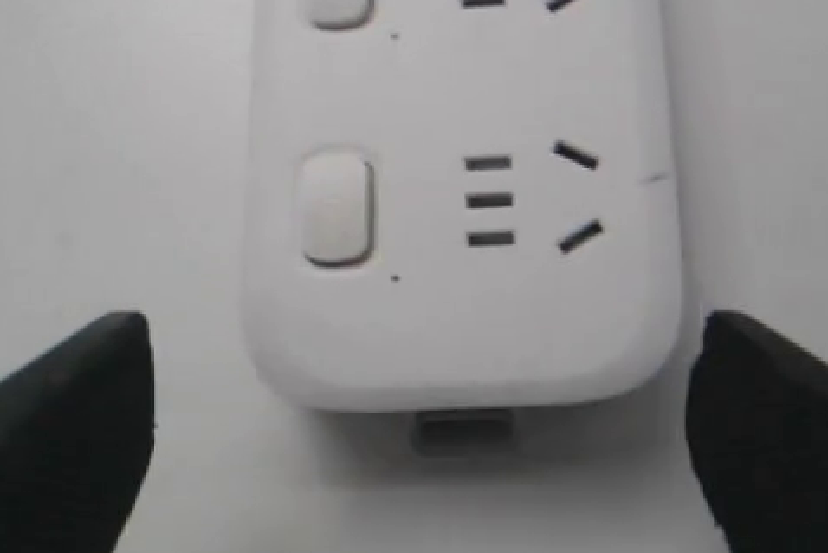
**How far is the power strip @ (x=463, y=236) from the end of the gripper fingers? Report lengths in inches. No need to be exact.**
approximately 1in

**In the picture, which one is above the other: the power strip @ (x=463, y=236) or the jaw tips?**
the power strip @ (x=463, y=236)

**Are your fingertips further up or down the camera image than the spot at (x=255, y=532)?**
up

